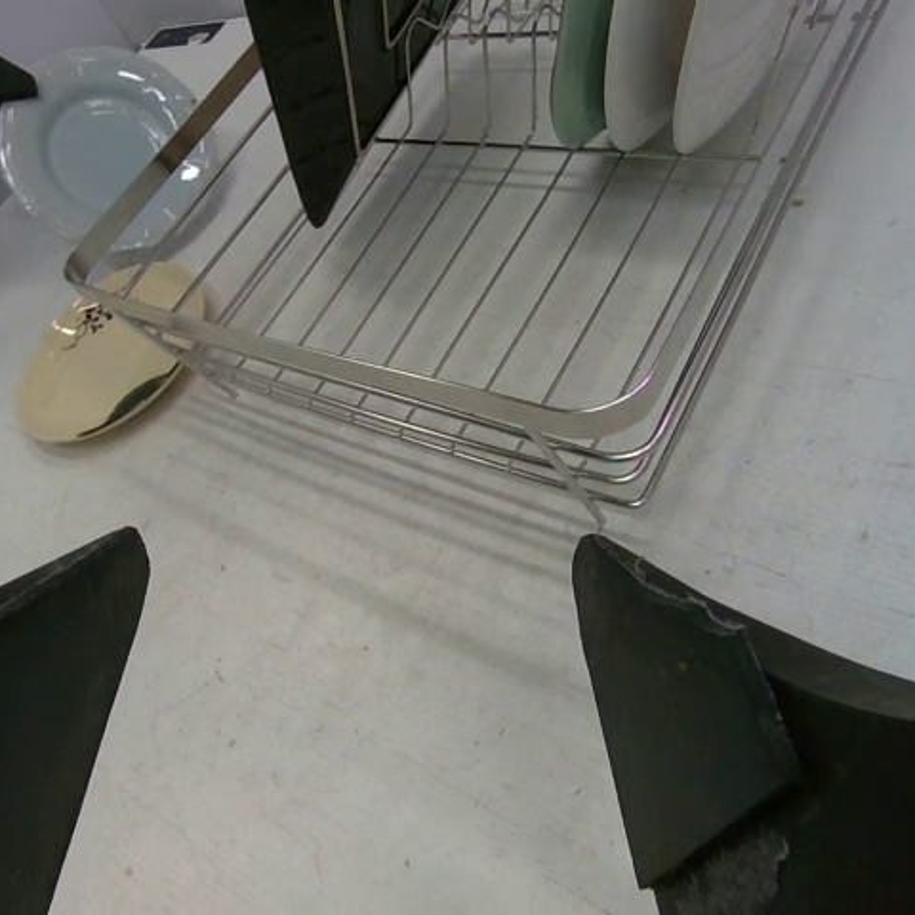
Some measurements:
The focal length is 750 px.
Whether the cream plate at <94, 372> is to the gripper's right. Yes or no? No.
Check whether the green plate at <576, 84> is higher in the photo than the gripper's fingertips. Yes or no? Yes.
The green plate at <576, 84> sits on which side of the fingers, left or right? right
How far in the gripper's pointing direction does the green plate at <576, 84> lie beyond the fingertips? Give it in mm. 264
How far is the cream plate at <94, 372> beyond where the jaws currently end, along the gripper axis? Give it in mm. 293
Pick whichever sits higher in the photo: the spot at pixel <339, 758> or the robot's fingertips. The robot's fingertips.
